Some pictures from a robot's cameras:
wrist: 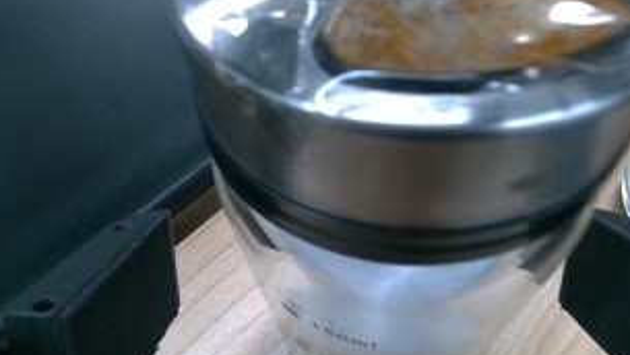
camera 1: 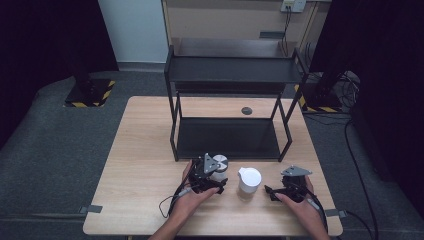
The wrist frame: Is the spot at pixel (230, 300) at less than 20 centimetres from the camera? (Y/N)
Y
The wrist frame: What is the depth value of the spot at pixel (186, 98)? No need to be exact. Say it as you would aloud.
fourteen centimetres
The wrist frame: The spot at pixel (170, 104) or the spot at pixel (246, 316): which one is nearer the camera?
the spot at pixel (246, 316)
